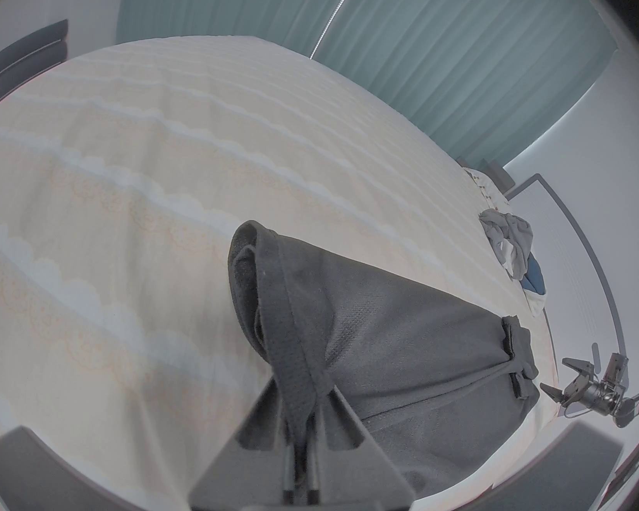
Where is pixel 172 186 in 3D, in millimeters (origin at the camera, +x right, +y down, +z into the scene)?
(-95, -47, 108)

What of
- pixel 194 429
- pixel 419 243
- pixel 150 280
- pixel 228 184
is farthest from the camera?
pixel 419 243

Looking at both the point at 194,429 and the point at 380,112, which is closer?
the point at 194,429

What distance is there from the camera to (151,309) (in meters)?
0.073

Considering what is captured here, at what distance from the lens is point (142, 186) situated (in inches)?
3.80

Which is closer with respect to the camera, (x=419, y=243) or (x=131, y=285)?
(x=131, y=285)

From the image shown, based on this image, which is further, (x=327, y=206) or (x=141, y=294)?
(x=327, y=206)

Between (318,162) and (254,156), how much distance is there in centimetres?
7.1

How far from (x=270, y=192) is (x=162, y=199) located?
76 millimetres

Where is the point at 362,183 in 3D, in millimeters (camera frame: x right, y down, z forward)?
(50, -82, 225)

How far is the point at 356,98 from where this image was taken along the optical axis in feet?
1.825

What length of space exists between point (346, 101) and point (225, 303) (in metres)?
0.557

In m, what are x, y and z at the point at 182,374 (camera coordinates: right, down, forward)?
(-0.059, 0.052, 0.067)

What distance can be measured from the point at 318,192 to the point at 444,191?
407 millimetres

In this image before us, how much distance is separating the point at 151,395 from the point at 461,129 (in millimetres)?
1947

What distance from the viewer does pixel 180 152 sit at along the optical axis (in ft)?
0.405

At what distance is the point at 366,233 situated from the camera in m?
0.180

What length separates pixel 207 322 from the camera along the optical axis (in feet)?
0.275

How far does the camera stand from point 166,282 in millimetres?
82

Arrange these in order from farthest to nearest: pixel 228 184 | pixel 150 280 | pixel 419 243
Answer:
1. pixel 419 243
2. pixel 228 184
3. pixel 150 280

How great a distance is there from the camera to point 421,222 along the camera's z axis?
259 mm

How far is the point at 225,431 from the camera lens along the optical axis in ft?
0.203

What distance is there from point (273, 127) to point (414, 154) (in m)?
0.431
